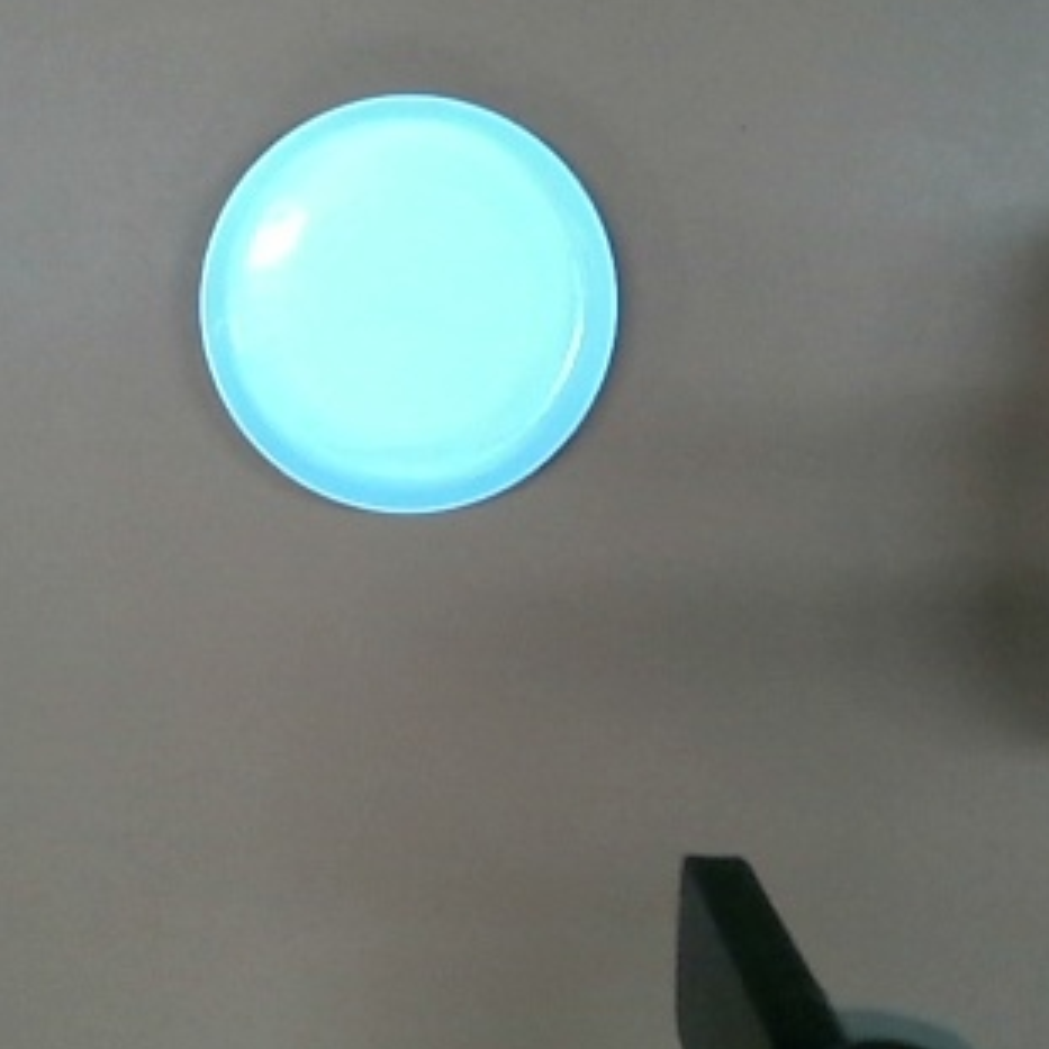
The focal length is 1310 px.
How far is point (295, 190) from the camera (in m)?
0.588
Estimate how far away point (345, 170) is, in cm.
58.7
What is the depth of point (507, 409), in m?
0.597
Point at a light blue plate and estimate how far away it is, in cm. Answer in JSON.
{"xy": [413, 285], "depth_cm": 59.3}
